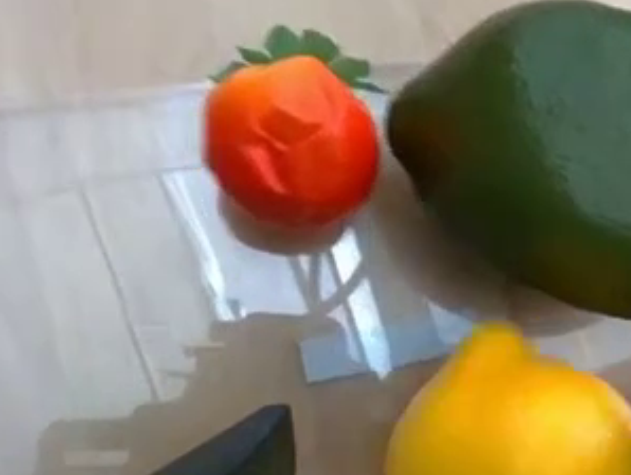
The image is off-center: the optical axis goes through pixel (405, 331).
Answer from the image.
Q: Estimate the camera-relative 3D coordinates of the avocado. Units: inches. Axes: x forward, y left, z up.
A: (4.4, -1.3, 1.1)
